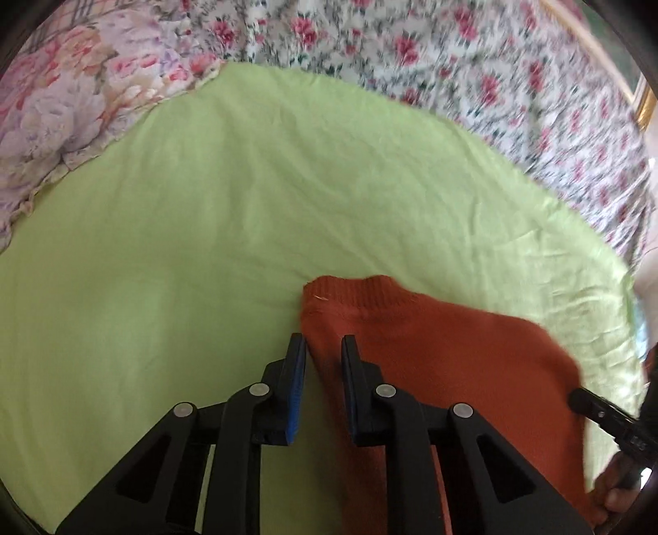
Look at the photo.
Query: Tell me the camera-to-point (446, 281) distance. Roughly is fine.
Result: 8 inches
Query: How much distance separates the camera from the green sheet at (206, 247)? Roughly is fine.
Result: 6 inches
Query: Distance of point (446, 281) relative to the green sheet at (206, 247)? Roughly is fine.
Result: 8 inches
